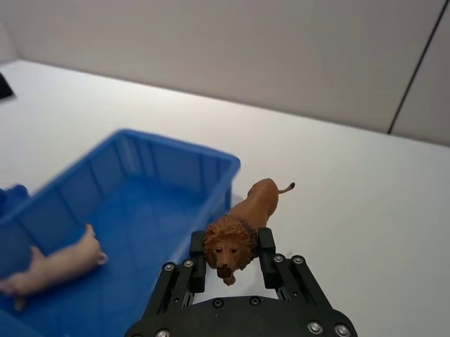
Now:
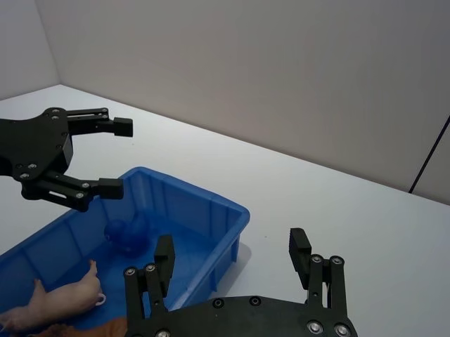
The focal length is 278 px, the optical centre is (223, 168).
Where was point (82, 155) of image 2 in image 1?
[59, 129]
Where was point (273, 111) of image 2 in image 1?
[252, 66]
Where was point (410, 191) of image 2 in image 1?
[389, 131]
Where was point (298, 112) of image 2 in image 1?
[276, 64]
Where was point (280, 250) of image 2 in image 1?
hidden
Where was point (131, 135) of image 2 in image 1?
moved
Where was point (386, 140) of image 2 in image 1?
[364, 83]
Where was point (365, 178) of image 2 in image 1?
[345, 125]
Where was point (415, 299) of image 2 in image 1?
[399, 224]
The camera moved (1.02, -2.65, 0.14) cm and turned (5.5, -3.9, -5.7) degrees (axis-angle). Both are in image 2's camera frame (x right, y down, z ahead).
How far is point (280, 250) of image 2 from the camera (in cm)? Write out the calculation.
Match in image 1: hidden, so can't triangulate
Depth by eye ≈ 35.9 cm
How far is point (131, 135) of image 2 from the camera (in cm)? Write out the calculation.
Match in image 1: it moved, so can't triangulate
Depth by eye ≈ 28.0 cm
